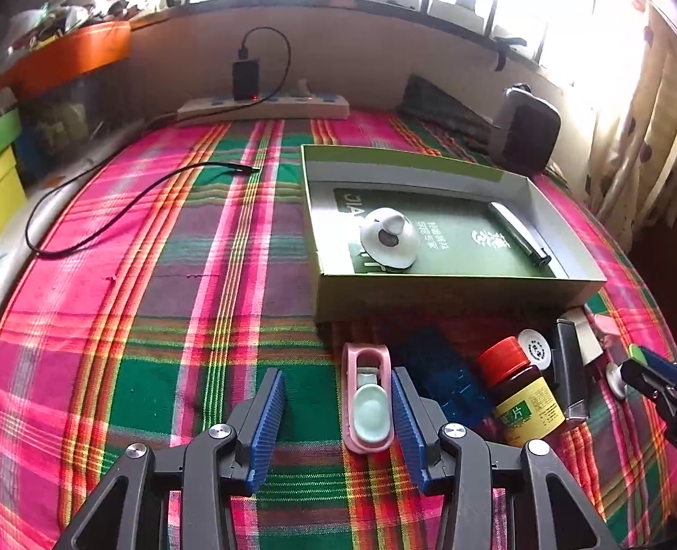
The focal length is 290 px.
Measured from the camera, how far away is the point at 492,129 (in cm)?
35.7

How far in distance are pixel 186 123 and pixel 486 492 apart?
486mm

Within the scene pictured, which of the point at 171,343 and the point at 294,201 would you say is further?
the point at 294,201

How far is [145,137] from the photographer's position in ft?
1.052

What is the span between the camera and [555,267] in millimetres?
217

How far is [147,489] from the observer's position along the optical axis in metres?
0.045

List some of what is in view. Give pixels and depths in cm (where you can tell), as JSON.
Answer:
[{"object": "green open box", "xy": [453, 289], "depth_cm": 13.9}, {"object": "white round toy", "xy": [389, 237], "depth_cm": 16.8}, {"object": "black cable", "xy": [124, 214]}, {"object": "blue transparent case", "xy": [443, 376]}, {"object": "brown red-capped bottle", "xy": [521, 390], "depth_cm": 10.3}, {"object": "silver lighter", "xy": [521, 235], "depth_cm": 22.0}]

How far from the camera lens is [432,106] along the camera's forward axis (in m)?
0.459

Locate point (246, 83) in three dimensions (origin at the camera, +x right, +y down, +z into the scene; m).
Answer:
(-0.133, -0.287, 0.347)

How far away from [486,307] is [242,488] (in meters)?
0.157

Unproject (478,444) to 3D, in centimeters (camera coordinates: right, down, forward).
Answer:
(4.0, 4.7, 6.5)

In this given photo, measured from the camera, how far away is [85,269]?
15.0cm

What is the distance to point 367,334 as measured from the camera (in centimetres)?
14.6

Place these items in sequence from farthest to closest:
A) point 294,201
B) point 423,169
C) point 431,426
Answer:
point 423,169 → point 294,201 → point 431,426

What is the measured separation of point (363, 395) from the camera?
4.25 inches

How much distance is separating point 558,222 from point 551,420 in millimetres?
215

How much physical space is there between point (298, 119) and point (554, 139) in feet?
1.311

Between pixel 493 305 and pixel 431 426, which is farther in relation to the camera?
pixel 493 305
